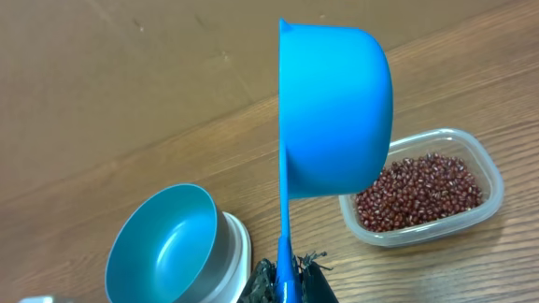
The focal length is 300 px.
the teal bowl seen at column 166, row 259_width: 166 mm
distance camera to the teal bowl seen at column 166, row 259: 436 mm
